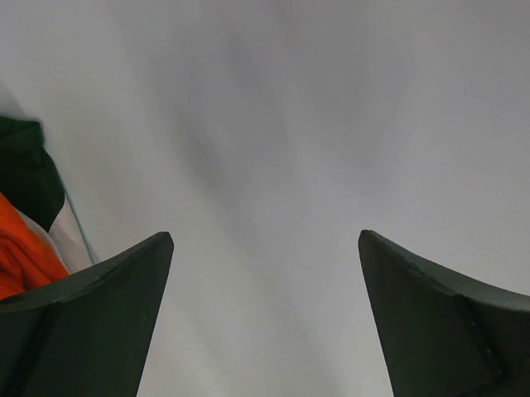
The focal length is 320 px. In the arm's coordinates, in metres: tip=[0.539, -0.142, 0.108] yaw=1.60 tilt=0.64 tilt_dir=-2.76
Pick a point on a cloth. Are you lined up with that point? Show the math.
Cloth: at (30, 265)
Going straight down, the gripper lands at: (296, 191)
Error right in the picture ≈ -0.198 m
Error up in the picture ≈ -0.057 m
Picture right, in the arm's axes = (cos(yaw), sin(yaw)) = (cos(1.60), sin(1.60)) = (-0.029, 1.000)
Picture up, in the arm's axes = (-sin(yaw), cos(yaw)) = (-1.000, -0.029)
Move = error right · picture right + error up · picture up = -0.198 · (-0.029, 1.000) + (-0.057) · (-1.000, -0.029) = (0.063, -0.196) m
New position = tip + move = (0.539, -0.142) + (0.063, -0.196) = (0.602, -0.338) m
Length of the move = √(0.063² + (-0.196)²) = 0.206 m
Lined up (within 0.02 m)? 0.206 ≥ 0.02, so no
